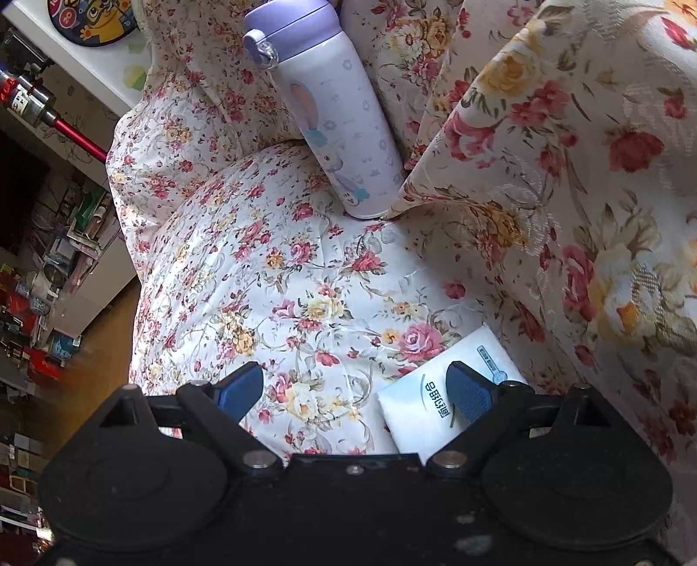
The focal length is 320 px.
The range from the camera to the lilac bottle located at column 331, row 126 is 200 mm.
The direct distance between the lilac bottle located at column 331, row 126 and pixel column 371, row 42 works out to 69 mm.
Seen from the camera, pixel column 345, row 429 lies at a depth of 194 mm.
